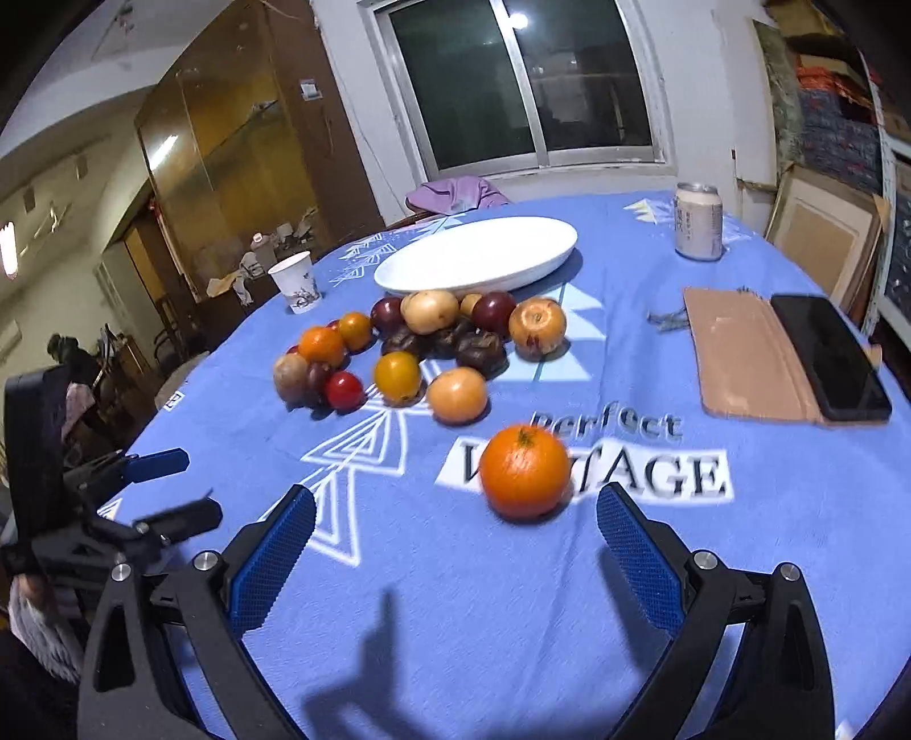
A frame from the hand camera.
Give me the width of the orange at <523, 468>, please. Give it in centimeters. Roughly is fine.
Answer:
4 centimeters
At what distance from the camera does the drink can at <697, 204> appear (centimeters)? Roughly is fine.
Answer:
28 centimeters
